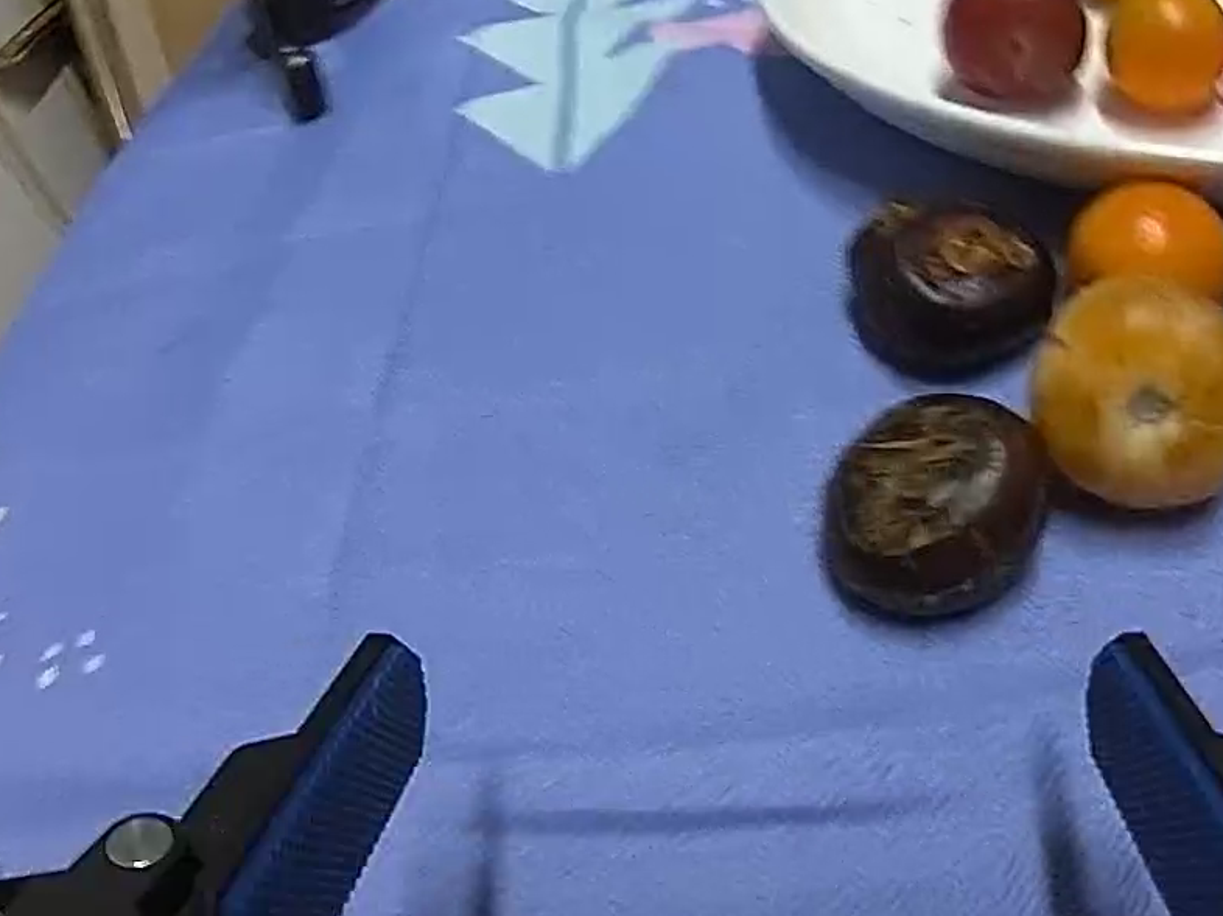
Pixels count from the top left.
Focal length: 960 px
Query: hey, quick one: which side does the bright orange seen at (1142, 226) need to scoot toward to be centred horizontally in the picture?
Result: left
Query: Keeping the bright orange seen at (1142, 226) where it is, which way must the dark brown round fruit seen at (935, 499) be moved to reach it, right or left?
Result: right
Query: Should the dark brown round fruit seen at (935, 499) go down or up in the frame in order to reach the bright orange seen at (1142, 226)?
Result: up
Query: Is the dark brown round fruit seen at (935, 499) slimmer than 20mm? Reply YES or NO.
Result: NO
